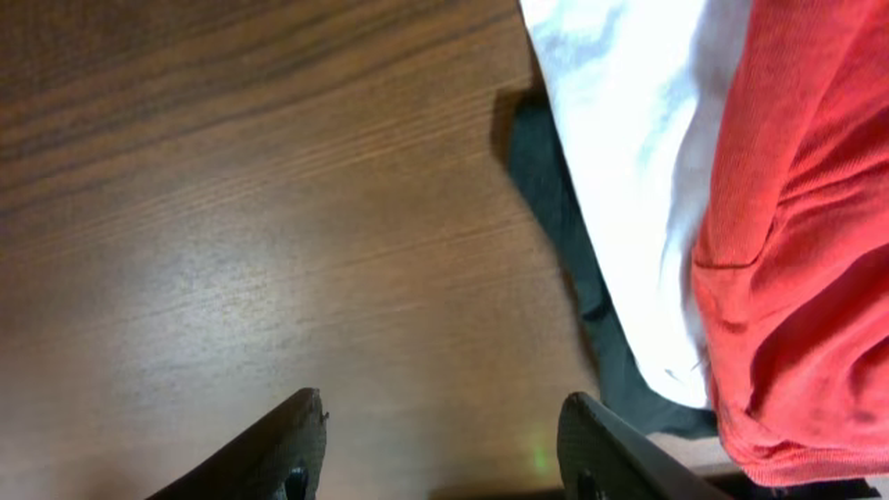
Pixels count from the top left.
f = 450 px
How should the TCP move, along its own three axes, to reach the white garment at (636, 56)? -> Right by 2.4 inches; up by 2.7 inches; forward by 3.2 inches
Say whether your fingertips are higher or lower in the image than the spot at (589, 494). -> Higher
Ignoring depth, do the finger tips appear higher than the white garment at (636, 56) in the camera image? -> No
